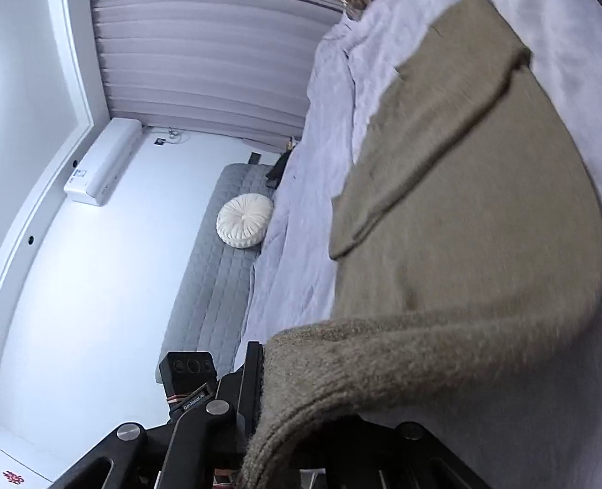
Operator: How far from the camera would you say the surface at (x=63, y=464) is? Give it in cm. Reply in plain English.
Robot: The camera sees the surface at (x=63, y=464) at a depth of 94.5 cm.
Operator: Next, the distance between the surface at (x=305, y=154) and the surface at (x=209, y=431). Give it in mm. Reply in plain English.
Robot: distance from the surface at (x=305, y=154) to the surface at (x=209, y=431) is roughly 1169 mm
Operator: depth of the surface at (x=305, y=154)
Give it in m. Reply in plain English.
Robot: In this image, the depth of the surface at (x=305, y=154) is roughly 1.152 m.
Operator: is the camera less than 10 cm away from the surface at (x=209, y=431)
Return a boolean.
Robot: true
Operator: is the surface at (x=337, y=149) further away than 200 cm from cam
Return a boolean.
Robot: false
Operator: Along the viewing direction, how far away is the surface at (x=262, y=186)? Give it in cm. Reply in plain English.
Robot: The surface at (x=262, y=186) is at a depth of 192.8 cm.
